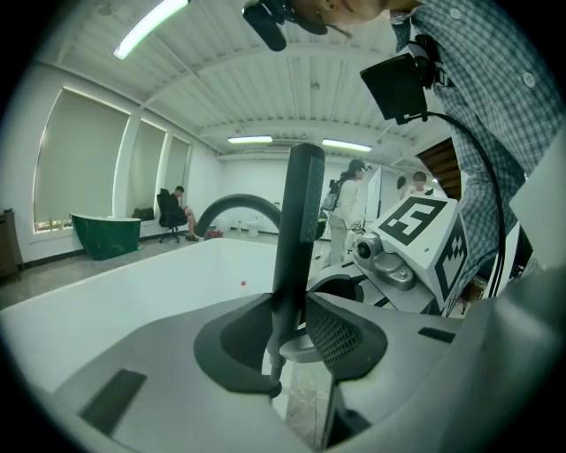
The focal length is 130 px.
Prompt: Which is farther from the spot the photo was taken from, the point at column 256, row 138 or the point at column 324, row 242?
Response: point at column 324, row 242

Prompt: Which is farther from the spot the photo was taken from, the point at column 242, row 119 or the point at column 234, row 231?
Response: point at column 234, row 231

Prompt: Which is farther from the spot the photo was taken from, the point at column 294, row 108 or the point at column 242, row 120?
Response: point at column 242, row 120

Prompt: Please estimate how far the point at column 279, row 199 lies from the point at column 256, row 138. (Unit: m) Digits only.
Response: 1.98

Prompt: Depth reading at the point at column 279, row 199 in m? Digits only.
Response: 4.32

